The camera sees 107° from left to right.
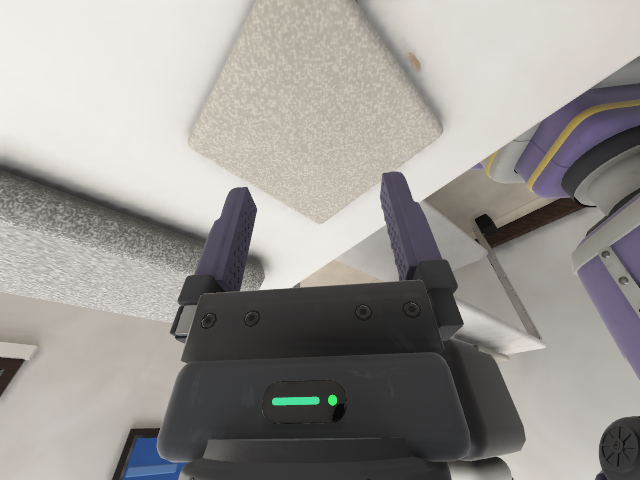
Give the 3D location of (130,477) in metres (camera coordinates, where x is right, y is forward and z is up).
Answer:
(-1.127, 1.419, -1.413)

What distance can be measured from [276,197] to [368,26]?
6.09 inches

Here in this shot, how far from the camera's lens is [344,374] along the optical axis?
0.056 m

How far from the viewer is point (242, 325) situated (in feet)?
0.220

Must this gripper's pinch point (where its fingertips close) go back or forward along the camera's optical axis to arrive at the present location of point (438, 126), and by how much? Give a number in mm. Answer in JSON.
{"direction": "forward", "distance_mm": 67}

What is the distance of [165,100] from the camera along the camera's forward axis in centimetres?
18.8

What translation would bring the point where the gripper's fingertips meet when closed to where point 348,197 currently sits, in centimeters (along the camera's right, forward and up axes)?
(3.3, 12.4, 1.9)

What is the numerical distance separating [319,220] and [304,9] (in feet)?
0.589

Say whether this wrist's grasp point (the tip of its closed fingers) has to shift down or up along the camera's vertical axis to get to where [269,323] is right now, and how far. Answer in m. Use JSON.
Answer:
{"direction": "down", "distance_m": 0.049}

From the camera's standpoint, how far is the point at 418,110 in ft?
0.600

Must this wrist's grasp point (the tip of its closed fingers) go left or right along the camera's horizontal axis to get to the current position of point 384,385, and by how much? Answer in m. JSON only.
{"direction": "right", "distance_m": 0.017}

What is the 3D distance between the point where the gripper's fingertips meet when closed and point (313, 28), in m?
0.103

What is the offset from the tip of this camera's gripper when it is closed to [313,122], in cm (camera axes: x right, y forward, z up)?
(-0.3, 6.1, 6.7)

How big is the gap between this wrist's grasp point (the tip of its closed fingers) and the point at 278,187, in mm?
122

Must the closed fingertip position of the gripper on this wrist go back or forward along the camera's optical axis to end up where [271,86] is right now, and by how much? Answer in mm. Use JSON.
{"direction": "forward", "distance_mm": 41}

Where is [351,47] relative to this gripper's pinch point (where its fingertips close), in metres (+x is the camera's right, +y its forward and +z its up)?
(0.022, 0.024, 0.097)

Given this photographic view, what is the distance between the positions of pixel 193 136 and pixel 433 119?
19.6cm

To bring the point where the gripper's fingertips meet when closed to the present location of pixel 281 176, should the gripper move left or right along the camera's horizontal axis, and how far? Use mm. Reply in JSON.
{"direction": "left", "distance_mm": 35}

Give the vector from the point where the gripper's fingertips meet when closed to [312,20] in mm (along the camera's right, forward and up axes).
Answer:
(-2, 14, 104)

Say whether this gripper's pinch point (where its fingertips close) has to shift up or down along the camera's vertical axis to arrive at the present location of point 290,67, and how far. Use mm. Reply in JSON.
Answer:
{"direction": "up", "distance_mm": 90}
